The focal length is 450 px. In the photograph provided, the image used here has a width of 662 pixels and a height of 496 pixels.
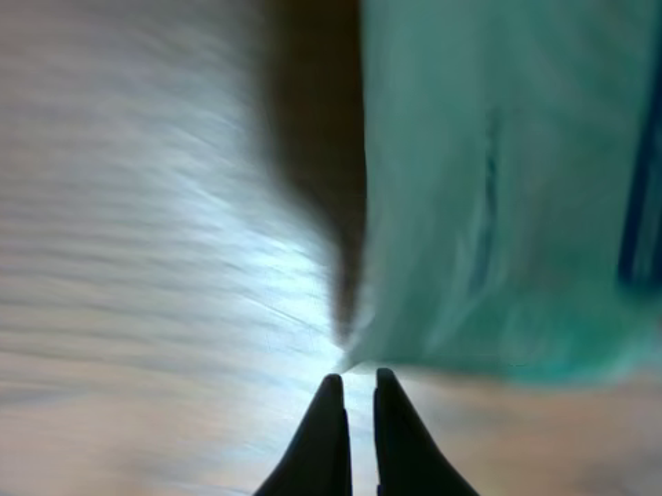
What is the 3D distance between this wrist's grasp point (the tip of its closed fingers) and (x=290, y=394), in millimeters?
25

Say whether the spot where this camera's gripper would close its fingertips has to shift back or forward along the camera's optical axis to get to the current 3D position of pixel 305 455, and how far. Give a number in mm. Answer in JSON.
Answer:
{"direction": "back", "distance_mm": 34}

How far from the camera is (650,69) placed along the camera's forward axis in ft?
0.216

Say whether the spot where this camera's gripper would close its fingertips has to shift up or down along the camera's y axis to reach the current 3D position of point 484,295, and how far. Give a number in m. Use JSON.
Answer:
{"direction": "up", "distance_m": 0.024}

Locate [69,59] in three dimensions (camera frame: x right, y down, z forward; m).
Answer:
(-0.039, -0.028, 0.068)

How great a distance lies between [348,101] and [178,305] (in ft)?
0.189

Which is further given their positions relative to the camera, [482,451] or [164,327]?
[482,451]

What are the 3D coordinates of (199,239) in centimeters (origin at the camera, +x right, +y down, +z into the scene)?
(-2.5, -0.2, 8.7)

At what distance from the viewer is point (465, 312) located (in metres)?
0.095

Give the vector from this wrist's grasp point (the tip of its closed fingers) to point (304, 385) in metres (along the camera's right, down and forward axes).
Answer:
(-0.010, 0.000, 0.018)

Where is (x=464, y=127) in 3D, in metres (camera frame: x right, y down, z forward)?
(0.022, -0.020, 0.073)

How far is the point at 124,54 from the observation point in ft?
0.221

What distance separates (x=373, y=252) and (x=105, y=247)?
5.3cm

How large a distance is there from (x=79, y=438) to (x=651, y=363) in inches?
6.11

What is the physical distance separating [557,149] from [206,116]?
0.059m

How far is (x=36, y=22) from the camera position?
0.065 m

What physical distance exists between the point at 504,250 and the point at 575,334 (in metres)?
0.031

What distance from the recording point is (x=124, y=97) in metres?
0.071

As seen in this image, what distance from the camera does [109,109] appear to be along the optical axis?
73 millimetres

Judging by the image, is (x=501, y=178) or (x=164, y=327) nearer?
(x=501, y=178)

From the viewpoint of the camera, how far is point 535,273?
0.088 m

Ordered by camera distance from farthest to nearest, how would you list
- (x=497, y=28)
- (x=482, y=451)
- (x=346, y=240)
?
(x=482, y=451), (x=346, y=240), (x=497, y=28)

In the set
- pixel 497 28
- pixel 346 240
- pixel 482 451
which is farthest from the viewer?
pixel 482 451

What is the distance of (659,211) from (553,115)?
29mm

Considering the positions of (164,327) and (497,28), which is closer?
(497,28)

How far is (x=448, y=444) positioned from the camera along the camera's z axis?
12.6 cm

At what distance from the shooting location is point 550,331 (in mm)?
97
